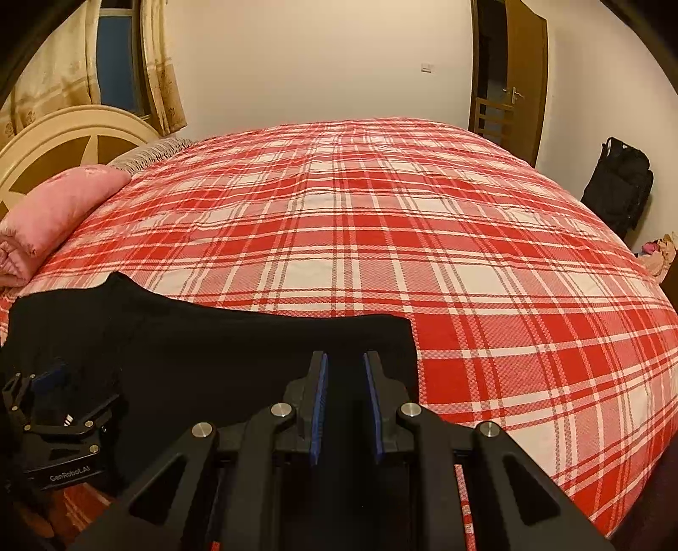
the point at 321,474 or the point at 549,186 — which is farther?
the point at 549,186

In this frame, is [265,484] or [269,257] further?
[269,257]

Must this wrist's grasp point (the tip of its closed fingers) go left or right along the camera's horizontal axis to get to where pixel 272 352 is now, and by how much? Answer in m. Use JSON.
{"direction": "left", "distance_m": 0.049}

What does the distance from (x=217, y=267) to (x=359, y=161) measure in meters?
0.375

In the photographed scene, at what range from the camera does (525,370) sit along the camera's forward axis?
6.11 inches

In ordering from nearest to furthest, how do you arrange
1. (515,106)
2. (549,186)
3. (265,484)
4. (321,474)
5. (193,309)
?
(265,484) → (321,474) → (193,309) → (549,186) → (515,106)

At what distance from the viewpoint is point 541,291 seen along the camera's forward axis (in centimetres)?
21.2

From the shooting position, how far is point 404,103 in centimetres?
170.7

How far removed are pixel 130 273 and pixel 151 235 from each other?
0.337 ft

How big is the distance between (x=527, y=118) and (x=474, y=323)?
2.654m

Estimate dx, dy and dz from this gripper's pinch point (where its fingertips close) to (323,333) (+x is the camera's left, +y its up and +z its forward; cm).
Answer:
(1.4, 0.7, 5.0)

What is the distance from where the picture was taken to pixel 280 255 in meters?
0.269

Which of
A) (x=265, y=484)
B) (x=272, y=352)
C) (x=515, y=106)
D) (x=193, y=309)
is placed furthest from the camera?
(x=515, y=106)

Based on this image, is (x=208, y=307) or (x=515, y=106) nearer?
(x=208, y=307)

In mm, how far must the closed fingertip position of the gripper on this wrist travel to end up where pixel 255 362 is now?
70

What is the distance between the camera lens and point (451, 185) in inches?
15.93

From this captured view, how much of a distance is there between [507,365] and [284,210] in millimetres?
329

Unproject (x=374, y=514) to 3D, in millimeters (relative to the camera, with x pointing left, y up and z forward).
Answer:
(-17, -114, 95)

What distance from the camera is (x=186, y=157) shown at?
819 millimetres

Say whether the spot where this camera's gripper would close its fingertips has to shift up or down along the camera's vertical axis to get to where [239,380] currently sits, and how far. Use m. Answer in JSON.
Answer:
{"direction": "down", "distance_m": 0.022}

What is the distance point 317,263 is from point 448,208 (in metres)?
0.218

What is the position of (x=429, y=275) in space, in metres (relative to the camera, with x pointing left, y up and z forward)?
(-0.082, 0.014, 0.233)

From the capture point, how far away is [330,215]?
32.7cm

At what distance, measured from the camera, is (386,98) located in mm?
1678

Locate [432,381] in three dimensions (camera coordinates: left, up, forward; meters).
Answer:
(-0.060, -0.060, 0.160)

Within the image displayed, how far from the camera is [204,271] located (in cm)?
26.4

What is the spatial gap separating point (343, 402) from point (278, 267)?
0.508 ft
